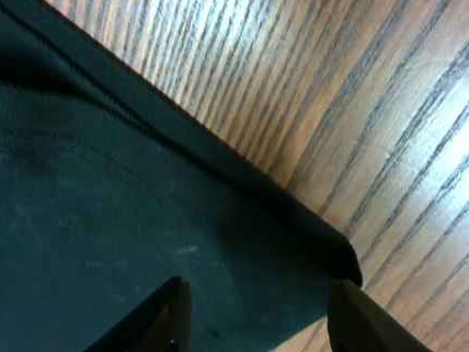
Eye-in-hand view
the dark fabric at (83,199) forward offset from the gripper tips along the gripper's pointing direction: 0.036 metres
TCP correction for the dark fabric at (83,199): left 0.061 metres / up 0.009 metres
